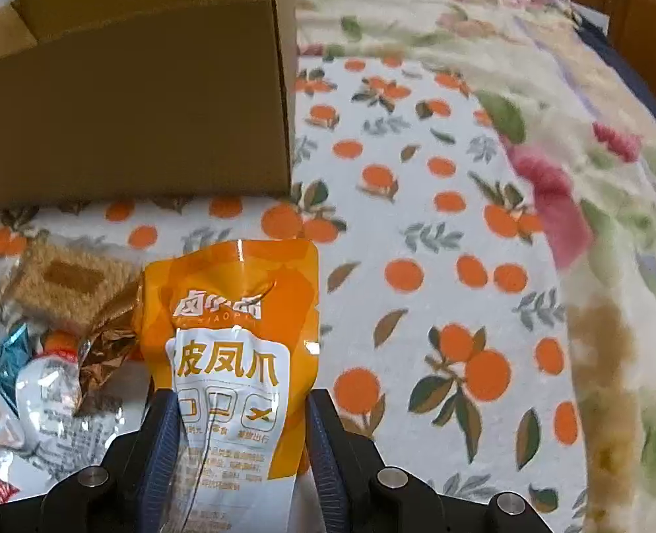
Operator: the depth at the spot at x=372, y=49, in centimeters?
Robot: The camera is 42.1 cm from the spot at x=372, y=49.
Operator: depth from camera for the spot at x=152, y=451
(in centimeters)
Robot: 7.9 cm or so.
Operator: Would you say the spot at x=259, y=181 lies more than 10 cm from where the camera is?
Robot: Yes.
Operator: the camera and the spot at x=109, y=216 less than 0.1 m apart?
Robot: No.
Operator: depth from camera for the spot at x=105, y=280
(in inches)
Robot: Its depth is about 7.2 in.
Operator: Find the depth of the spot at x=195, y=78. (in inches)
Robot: Depth: 6.8 in.
